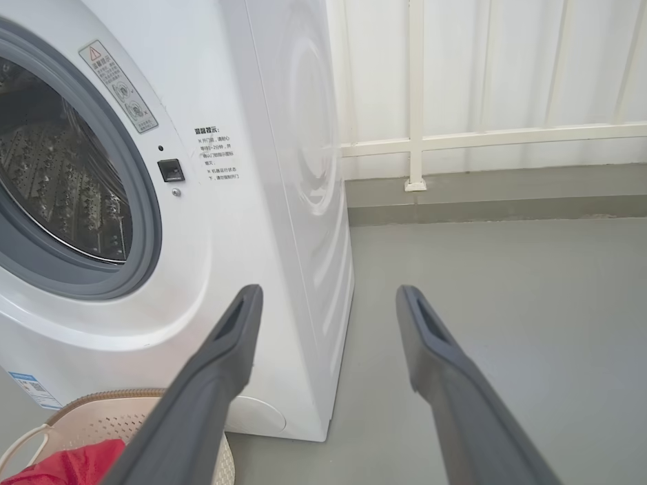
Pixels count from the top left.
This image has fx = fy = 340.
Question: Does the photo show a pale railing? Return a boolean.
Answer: True

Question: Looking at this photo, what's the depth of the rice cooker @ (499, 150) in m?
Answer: Rice cooker not visible.

